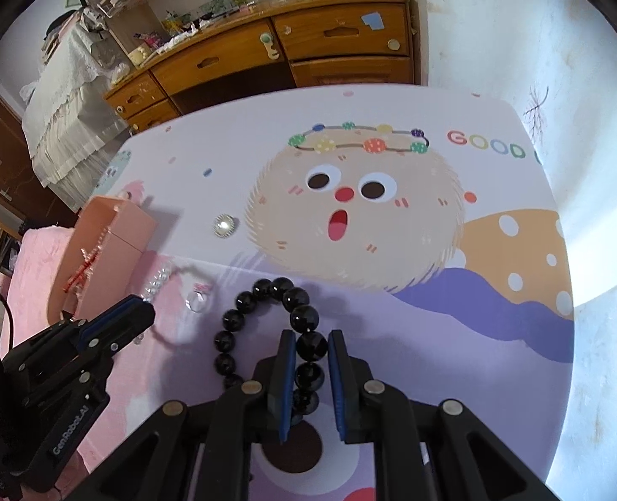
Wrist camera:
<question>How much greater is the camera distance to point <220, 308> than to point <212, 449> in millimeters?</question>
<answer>Around 131 millimeters deeper.</answer>
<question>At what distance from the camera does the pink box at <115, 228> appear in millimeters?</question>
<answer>195 millimeters.</answer>
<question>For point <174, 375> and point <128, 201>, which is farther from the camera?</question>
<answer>I think point <128, 201>.</answer>
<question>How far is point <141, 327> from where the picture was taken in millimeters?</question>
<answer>Close to 136 millimeters.</answer>
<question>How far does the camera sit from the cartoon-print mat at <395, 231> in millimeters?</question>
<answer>169 millimeters.</answer>
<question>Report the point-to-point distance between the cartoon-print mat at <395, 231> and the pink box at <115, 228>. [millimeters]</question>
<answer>Around 244 millimeters, point to point.</answer>
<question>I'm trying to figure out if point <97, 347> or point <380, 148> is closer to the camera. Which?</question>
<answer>Point <97, 347> is nearer the lens.</answer>
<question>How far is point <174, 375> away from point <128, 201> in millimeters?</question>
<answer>That's roughly 165 millimeters.</answer>
